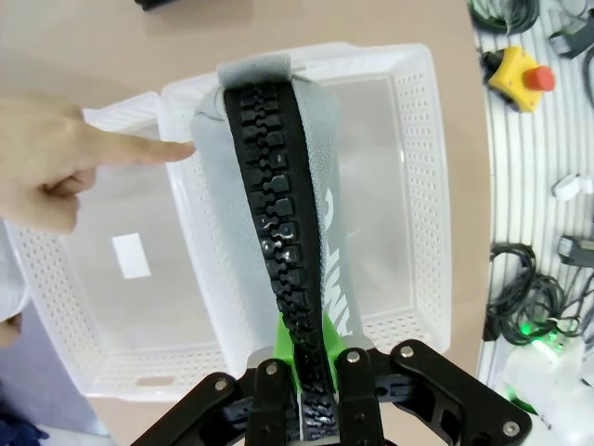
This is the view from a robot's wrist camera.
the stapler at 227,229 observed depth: stapler not visible
estimated depth of the point at 36,58: 0.271 metres
the point at 35,165 depth from viewpoint: 0.137 metres
depth difference (the point at 97,191 farther than the pouch at 278,214): 0.213 metres
